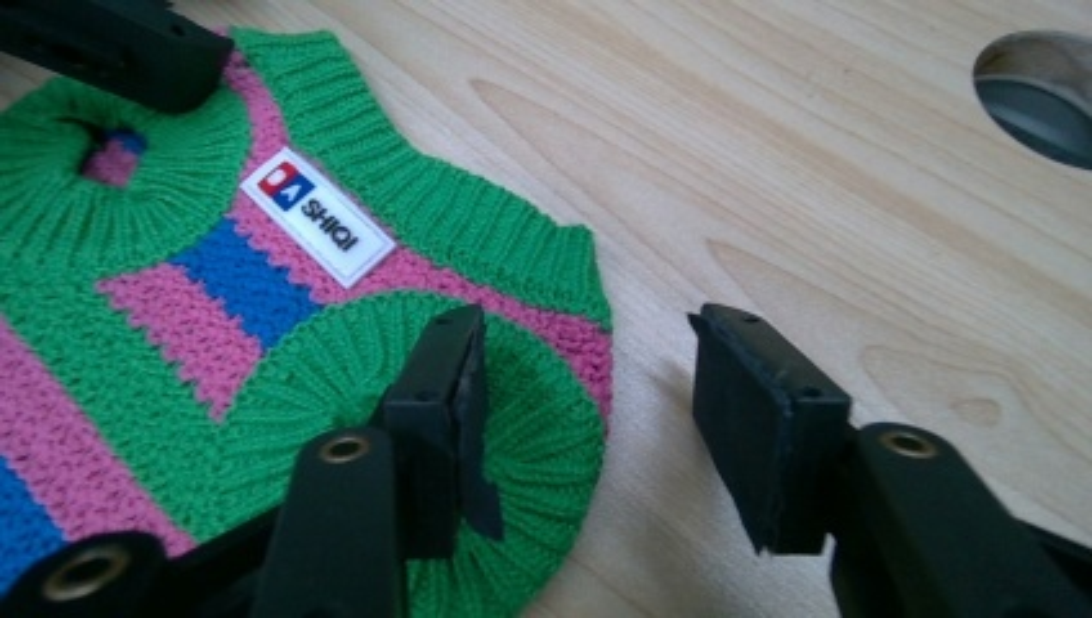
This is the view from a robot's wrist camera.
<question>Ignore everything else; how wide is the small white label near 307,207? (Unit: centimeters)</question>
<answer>1.3 cm.</answer>
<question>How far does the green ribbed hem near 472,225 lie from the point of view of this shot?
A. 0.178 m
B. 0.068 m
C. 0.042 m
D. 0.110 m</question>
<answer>D. 0.110 m</answer>
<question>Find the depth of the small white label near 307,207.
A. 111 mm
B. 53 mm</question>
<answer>A. 111 mm</answer>
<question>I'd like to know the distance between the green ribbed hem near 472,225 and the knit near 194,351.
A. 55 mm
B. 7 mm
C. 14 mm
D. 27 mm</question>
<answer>A. 55 mm</answer>
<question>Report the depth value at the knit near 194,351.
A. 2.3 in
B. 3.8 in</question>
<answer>B. 3.8 in</answer>
